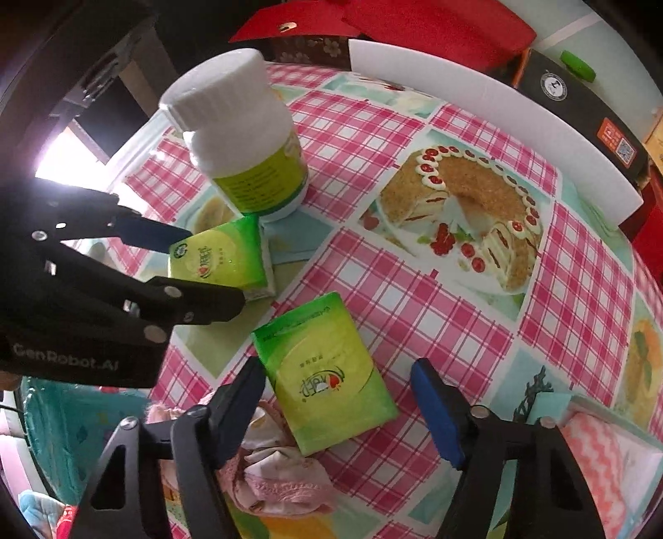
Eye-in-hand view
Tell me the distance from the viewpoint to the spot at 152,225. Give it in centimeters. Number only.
10.6
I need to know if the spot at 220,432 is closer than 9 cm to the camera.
Yes
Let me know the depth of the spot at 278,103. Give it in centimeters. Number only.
9.3
